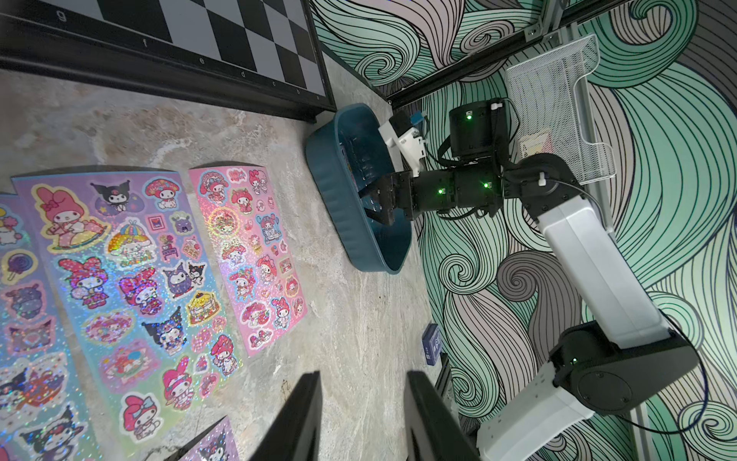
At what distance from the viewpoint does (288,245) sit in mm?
314

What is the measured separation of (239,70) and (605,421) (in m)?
0.995

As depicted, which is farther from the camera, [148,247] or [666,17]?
[666,17]

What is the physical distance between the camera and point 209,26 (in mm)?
224

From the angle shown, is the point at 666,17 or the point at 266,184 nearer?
the point at 266,184

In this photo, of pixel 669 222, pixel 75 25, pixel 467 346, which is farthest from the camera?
pixel 467 346

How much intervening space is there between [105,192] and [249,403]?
0.199 metres

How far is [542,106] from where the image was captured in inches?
22.52

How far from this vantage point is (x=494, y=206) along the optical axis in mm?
361

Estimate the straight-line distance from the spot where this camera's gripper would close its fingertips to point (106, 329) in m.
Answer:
0.180

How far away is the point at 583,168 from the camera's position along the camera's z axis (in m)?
0.560

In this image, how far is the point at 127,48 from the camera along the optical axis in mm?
168

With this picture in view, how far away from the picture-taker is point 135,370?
175 mm

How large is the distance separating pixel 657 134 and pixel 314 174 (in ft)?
2.342

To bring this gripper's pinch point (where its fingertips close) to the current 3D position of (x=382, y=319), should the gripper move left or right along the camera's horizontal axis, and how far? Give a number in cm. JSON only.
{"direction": "right", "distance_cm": 3.4}

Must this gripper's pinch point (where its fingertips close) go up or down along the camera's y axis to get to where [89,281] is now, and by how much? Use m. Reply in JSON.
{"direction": "up", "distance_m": 0.023}

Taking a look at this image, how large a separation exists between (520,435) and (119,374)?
497 millimetres

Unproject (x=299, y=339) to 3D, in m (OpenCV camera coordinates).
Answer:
(-0.075, 0.115, 0.304)

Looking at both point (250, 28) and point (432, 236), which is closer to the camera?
point (250, 28)

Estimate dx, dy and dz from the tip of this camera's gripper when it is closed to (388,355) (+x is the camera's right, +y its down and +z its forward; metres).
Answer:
(0.046, 0.159, 0.386)

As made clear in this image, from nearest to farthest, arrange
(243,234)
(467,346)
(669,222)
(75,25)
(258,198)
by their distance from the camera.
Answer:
(75,25) → (243,234) → (258,198) → (669,222) → (467,346)

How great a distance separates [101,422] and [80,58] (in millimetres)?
211

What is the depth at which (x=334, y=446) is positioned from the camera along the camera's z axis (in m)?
0.324

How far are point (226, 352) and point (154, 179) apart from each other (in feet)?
0.483

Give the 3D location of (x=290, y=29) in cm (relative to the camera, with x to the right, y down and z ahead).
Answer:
(-9.1, -24.0, 32.1)

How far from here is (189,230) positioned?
8.63 inches

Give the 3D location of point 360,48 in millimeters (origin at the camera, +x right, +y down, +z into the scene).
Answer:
(-7, -371, 550)
